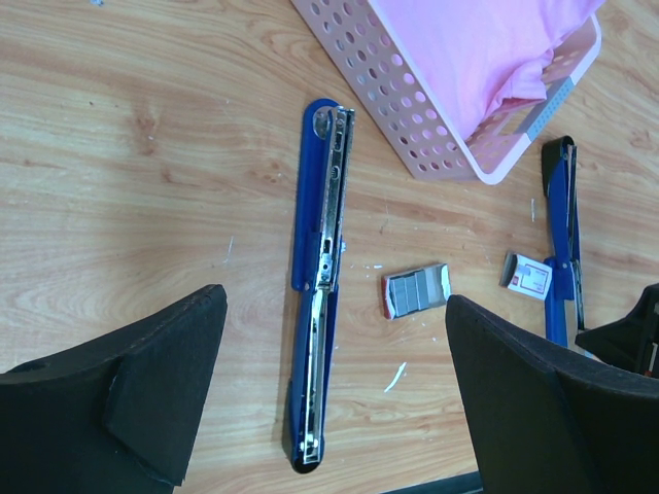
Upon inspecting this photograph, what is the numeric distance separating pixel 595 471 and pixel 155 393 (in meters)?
0.09

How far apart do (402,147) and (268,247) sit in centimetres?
14.3

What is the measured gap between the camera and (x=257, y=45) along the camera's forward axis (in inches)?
11.67

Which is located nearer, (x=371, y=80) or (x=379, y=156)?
(x=371, y=80)

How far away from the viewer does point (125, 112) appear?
10.14 inches

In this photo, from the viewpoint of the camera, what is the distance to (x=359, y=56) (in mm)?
293

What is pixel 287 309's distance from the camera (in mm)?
320

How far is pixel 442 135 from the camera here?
0.29 meters

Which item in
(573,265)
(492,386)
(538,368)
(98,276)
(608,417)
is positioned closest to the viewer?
(608,417)

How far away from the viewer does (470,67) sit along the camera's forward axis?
0.33 meters

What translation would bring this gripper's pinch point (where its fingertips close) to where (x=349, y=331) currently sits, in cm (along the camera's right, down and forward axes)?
(1.3, 5.2, 19.9)

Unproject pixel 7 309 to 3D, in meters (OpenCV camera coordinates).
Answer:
(-0.193, 0.035, 0.234)

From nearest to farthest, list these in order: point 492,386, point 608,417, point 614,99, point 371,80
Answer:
point 608,417 → point 492,386 → point 371,80 → point 614,99

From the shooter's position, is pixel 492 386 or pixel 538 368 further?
pixel 492 386

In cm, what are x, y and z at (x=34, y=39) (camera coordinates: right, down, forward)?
(-17.7, -12.4, 23.3)

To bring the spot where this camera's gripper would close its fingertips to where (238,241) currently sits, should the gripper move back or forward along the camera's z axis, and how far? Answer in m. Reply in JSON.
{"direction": "forward", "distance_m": 0.148}

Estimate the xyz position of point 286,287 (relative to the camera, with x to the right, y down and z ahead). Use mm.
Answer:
(-39, 29, 318)

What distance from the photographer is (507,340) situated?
0.10m

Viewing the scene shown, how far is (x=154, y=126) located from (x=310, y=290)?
0.514 feet

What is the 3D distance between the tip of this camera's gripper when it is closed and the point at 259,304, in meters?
0.17

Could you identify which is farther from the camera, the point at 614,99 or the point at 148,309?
the point at 614,99

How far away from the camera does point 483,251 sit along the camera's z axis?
422mm

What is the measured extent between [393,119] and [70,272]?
25.4cm

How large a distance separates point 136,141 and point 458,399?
37.8 centimetres

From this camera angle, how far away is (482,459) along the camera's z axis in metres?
0.11

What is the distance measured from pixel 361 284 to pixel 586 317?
0.35 meters

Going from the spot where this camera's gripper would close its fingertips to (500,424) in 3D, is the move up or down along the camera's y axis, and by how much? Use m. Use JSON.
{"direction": "down", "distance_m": 0.024}
